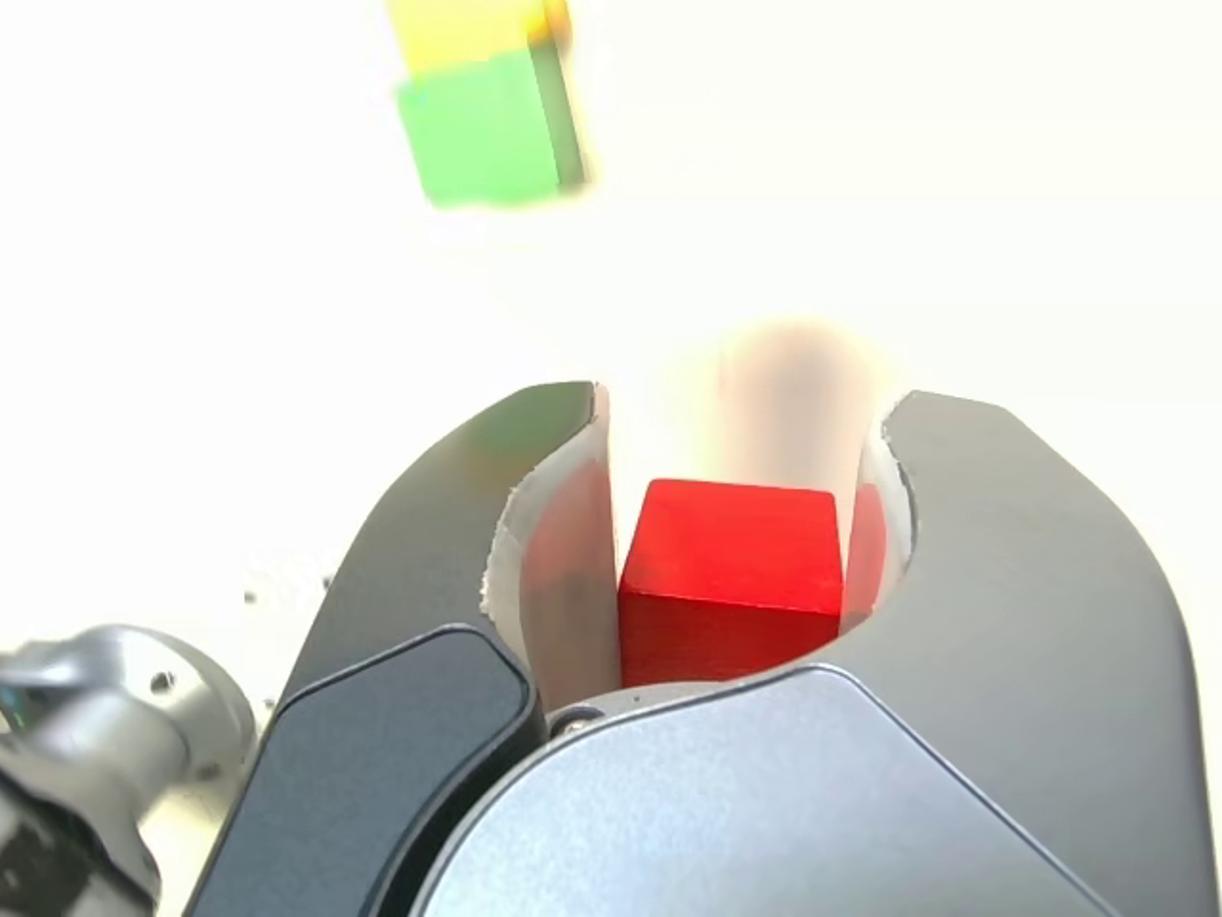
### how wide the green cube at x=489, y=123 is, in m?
0.047 meters.

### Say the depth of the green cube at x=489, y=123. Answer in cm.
20.4 centimeters.

